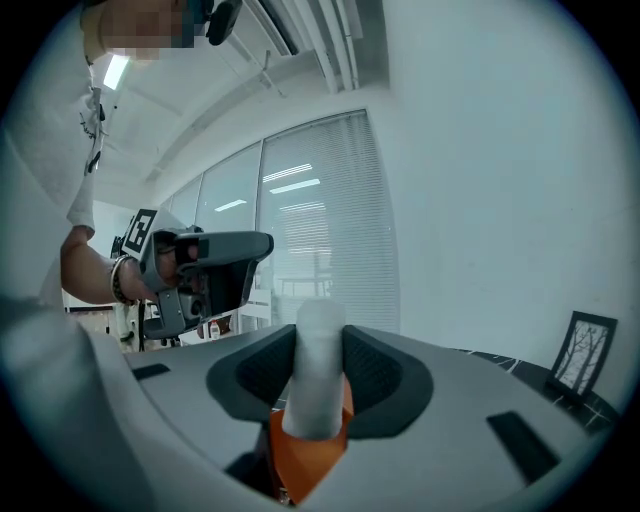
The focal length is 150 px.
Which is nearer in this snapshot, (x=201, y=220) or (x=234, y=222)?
(x=234, y=222)

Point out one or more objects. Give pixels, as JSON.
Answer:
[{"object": "white cylinder", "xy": [318, 385]}]

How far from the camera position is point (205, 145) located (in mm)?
1770

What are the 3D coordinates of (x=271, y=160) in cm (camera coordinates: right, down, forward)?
(-47.3, -90.3, 129.3)

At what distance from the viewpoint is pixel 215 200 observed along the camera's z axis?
4.934 feet

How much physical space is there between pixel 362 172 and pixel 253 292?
4.278 feet

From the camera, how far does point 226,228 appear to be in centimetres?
139.4

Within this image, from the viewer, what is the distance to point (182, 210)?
1.769 metres

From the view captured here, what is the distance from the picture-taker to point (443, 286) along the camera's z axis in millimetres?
804

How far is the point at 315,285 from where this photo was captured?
1.072 metres

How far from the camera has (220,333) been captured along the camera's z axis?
3.694 ft

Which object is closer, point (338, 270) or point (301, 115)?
point (338, 270)

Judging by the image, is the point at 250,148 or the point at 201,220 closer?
the point at 250,148

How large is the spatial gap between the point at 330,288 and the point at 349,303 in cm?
16.8

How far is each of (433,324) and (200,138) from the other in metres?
4.054

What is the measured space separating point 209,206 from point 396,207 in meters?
1.966

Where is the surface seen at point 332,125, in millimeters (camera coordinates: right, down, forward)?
(115, -1166, 1126)

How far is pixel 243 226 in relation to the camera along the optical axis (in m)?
1.317
